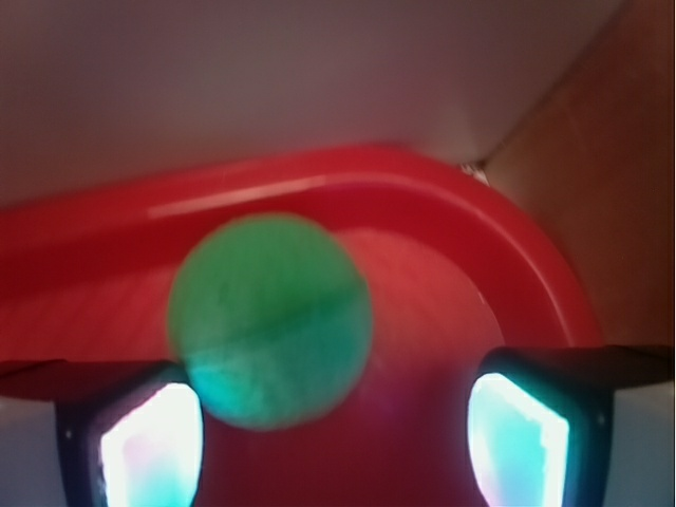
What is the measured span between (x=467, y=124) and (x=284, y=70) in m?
0.059

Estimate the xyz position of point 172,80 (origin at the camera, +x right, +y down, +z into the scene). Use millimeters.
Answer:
(-31, -38, 72)

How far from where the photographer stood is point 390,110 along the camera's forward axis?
0.302ft

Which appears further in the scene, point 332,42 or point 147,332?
point 147,332

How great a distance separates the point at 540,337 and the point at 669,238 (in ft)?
0.129

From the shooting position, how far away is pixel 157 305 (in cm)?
9.7

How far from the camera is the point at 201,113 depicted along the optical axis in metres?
0.081

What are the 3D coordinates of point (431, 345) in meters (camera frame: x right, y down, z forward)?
(0.032, 0.025, 0.101)

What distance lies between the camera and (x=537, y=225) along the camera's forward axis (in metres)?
0.095

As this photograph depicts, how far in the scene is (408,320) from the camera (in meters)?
0.102

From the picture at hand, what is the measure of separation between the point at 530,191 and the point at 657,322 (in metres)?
0.050

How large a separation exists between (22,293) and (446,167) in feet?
0.414

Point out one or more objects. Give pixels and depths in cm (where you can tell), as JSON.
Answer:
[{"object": "green ball", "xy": [269, 318]}, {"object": "red tray", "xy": [445, 222], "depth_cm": 10.1}]

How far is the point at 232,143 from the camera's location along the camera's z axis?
0.091 metres

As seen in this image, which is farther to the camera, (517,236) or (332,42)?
(517,236)

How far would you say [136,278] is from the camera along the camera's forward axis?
98 mm

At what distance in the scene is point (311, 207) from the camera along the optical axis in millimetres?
99
